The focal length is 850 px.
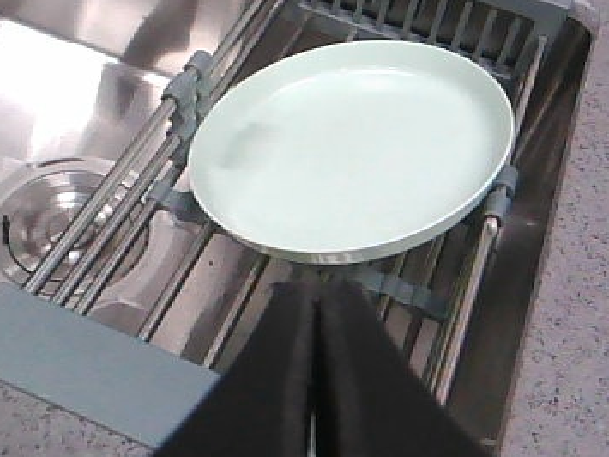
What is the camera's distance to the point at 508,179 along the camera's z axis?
1.443 feet

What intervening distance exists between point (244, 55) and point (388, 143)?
10.9 centimetres

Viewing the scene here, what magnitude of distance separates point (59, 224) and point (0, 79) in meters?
0.144

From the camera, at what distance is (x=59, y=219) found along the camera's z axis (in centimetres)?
62.4

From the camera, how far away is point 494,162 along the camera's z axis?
43.3 cm

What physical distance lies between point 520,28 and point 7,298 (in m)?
0.361

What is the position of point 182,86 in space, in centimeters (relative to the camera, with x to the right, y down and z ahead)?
(-6.5, -7.6, 45.6)

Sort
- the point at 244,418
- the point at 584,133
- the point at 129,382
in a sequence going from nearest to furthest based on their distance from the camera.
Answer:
1. the point at 244,418
2. the point at 129,382
3. the point at 584,133

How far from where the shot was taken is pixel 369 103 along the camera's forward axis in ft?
1.683

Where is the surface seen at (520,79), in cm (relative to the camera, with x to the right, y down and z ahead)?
(13.9, -9.5, 54.0)

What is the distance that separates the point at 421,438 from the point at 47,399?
0.268 metres

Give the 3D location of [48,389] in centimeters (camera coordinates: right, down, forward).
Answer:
(-9.4, 5.8, 32.7)

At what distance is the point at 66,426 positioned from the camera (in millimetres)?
325

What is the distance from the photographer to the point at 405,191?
0.455 metres

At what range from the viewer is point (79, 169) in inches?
25.26

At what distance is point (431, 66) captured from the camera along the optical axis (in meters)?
0.510

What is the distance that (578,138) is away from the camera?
1.490ft

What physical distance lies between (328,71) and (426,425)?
0.465 metres

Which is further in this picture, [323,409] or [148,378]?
[148,378]

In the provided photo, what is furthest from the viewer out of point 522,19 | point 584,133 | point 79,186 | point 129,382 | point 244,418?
point 79,186

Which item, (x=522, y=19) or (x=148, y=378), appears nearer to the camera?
(x=148, y=378)

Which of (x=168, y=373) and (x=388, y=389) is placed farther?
(x=168, y=373)

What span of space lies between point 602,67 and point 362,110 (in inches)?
5.62
